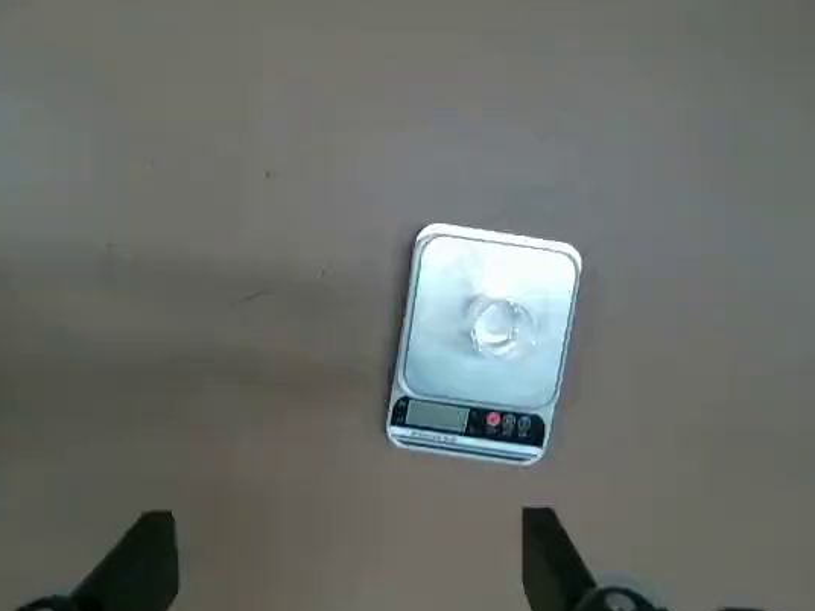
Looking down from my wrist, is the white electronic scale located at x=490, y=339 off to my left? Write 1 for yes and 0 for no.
0

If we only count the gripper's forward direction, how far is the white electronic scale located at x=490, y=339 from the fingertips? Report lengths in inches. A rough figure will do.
Still 14 inches.

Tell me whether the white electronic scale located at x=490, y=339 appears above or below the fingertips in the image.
The white electronic scale located at x=490, y=339 appears above the fingertips in the image.

